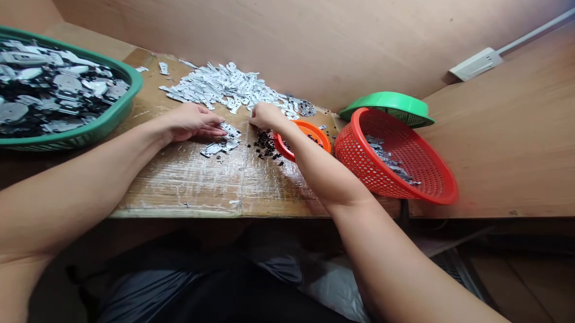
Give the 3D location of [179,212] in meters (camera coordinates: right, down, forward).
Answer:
(-0.189, 0.119, 0.251)

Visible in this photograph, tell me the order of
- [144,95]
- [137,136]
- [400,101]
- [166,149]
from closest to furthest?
1. [137,136]
2. [166,149]
3. [144,95]
4. [400,101]

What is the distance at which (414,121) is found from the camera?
0.618 m

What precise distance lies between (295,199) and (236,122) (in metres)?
0.310

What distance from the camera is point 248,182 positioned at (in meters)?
0.342

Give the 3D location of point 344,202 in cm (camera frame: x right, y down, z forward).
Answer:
(10.1, 9.9, 29.7)

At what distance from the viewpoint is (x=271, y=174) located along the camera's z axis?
0.384m

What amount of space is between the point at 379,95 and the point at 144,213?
727mm

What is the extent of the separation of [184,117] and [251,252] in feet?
1.599

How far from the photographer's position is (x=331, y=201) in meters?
0.308

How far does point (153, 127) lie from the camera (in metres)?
0.213

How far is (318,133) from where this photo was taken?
54.0cm

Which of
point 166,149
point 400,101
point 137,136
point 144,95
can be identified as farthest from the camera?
point 400,101

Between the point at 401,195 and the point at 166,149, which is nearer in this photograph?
the point at 166,149

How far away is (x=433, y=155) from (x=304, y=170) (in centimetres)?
57.3

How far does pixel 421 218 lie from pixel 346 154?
0.444 m

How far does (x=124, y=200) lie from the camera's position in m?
0.220

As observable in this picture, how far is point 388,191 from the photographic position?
451 mm

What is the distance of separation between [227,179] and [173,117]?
0.592ft

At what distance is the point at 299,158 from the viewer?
1.114 ft

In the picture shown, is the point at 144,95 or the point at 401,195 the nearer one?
the point at 144,95

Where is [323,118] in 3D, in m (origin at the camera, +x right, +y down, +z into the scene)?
(0.145, -0.235, 0.665)

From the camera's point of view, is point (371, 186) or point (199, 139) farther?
point (371, 186)
